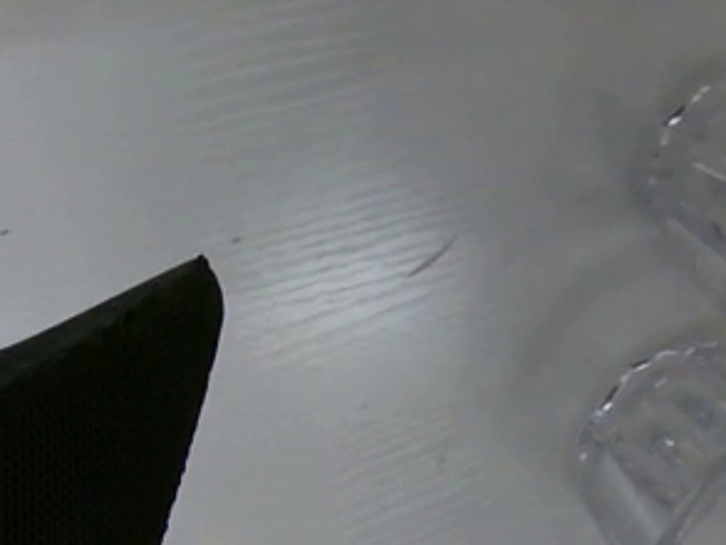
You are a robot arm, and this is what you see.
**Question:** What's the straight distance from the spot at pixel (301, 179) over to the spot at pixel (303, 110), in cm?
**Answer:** 1.6

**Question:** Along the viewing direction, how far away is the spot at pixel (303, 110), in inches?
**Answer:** 8.8

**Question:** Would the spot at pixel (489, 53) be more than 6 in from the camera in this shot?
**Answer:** Yes.

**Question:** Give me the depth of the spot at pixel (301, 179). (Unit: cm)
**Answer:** 23.0

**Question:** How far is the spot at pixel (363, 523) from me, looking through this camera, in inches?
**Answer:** 10.7

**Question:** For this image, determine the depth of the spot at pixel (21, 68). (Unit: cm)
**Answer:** 20.6

